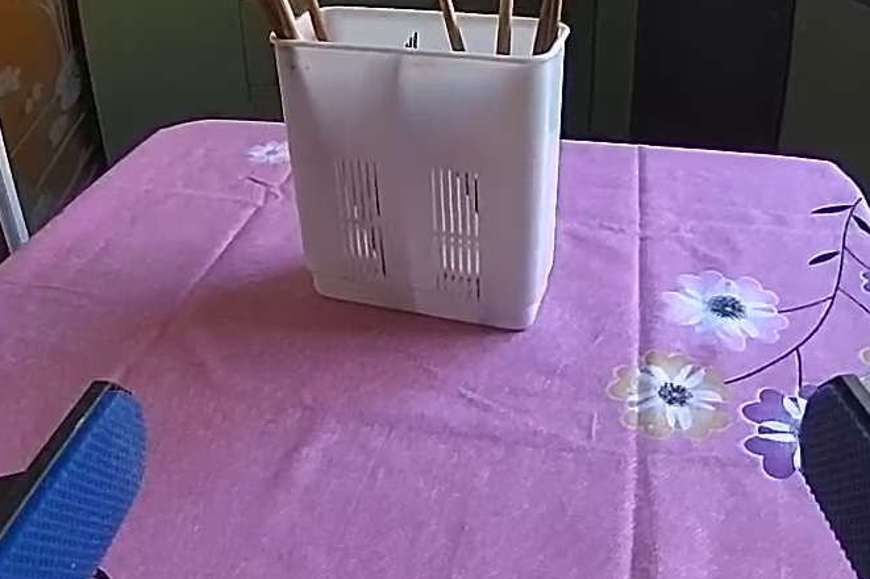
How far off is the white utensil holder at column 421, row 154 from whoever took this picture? approx. 15.6 inches
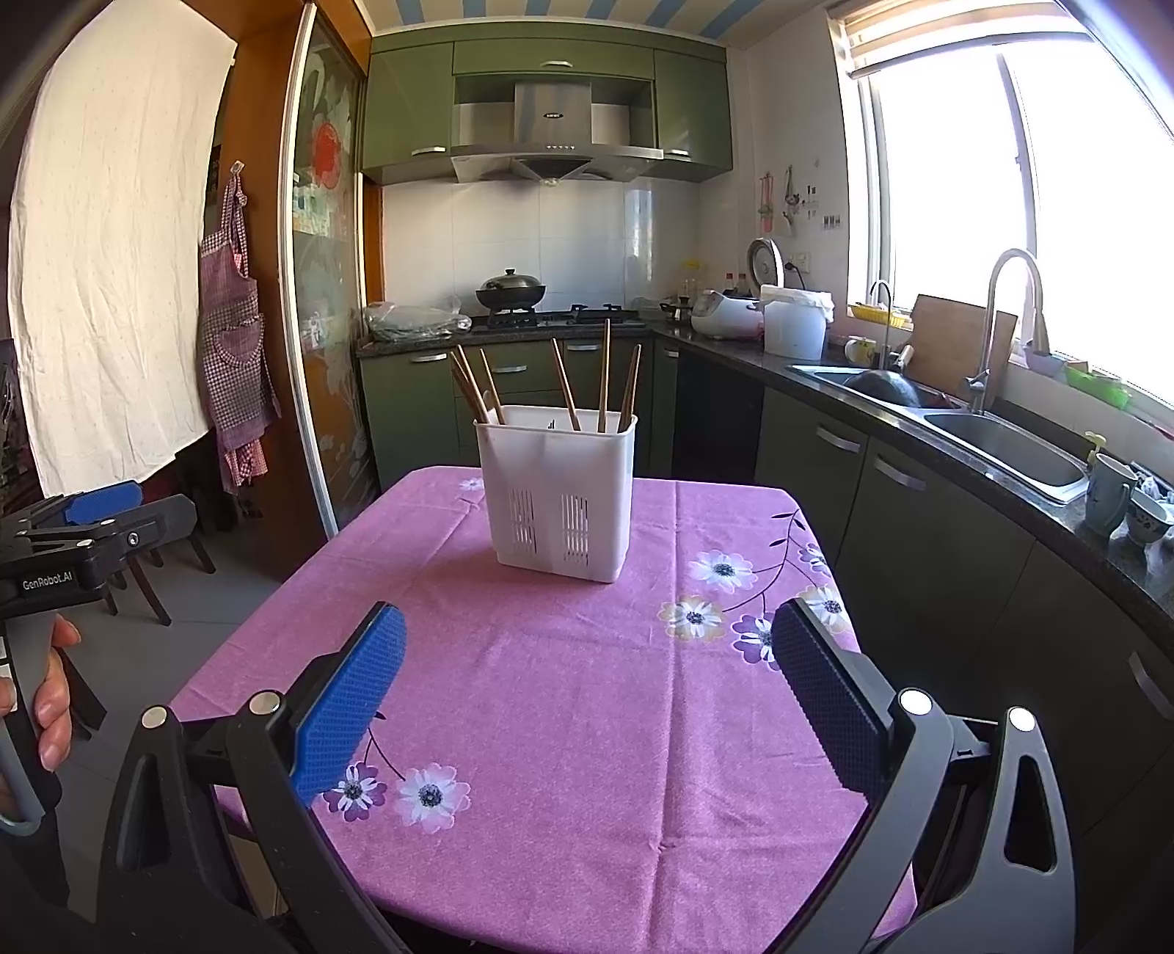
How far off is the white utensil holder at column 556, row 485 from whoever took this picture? approx. 15.8 inches
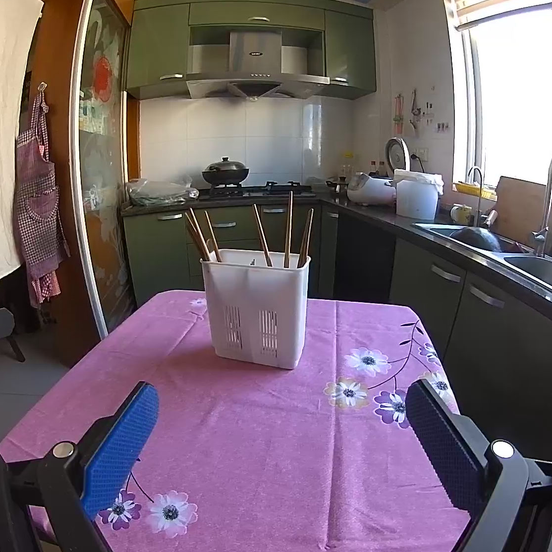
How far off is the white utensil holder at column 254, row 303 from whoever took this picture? approx. 15.8 inches
